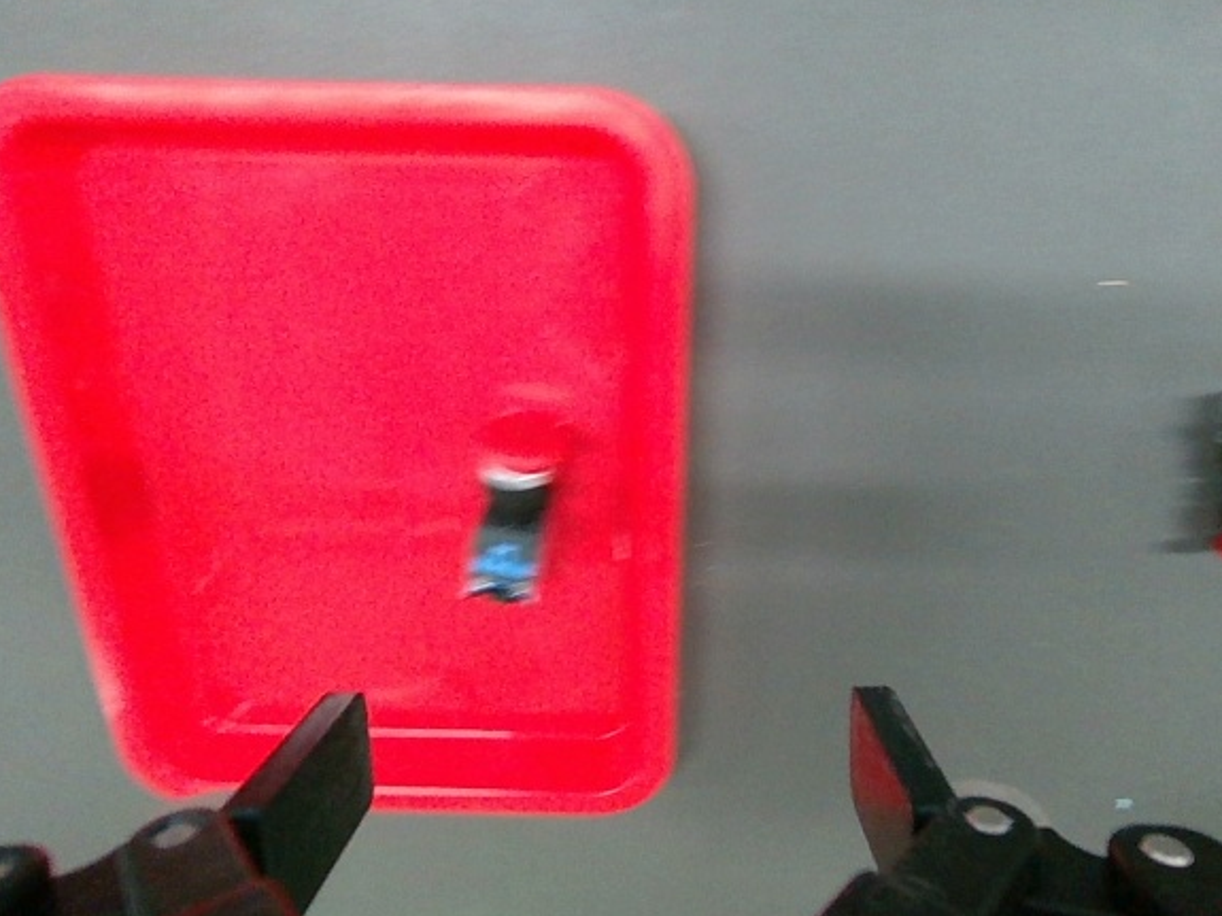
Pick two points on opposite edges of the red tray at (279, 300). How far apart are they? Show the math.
Physical size ≈ 26.7 cm
Edges: (34, 438), (682, 452)
Apparent size = √((682 - 34)² + (452 - 438)²) = 648 px
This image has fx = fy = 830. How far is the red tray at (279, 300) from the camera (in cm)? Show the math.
Distance from the camera = focal length × physical size / apparent size = 830 × 26.7 / 648 = 34.2 cm
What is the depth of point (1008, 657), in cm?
41.0
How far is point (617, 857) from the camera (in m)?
0.457
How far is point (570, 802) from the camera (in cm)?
40.6
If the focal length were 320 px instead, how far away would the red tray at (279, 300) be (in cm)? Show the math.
Distance from the camera = focal length × physical size / apparent size = 320 × 26.7 / 648 = 13.2 cm
